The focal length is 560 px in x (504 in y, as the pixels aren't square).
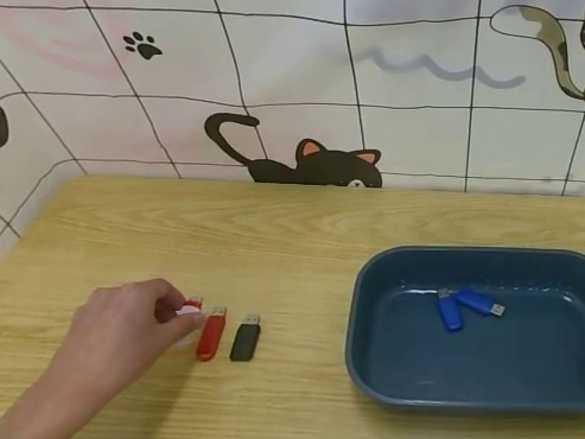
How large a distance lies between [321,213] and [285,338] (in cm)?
17.3

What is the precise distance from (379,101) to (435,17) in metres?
0.12

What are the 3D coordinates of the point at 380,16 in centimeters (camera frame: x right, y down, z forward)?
(7.4, -19.9, 47.7)

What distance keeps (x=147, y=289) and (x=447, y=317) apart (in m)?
0.27

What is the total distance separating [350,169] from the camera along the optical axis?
679mm

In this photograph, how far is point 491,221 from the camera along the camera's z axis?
0.63 meters

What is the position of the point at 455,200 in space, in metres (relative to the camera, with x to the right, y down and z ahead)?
(0.194, -0.023, 0.662)

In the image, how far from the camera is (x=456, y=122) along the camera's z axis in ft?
1.89

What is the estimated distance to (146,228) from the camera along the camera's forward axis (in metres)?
0.71

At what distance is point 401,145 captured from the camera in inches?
24.54

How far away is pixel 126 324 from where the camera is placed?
48.7cm

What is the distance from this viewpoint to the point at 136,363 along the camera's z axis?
489mm

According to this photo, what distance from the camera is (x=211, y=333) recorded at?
0.60m

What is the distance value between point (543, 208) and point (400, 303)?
0.727ft

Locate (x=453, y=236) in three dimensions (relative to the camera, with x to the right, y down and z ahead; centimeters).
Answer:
(17.9, 2.4, 62.2)

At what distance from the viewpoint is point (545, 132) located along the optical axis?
0.56 m

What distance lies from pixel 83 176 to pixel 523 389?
22.94 inches
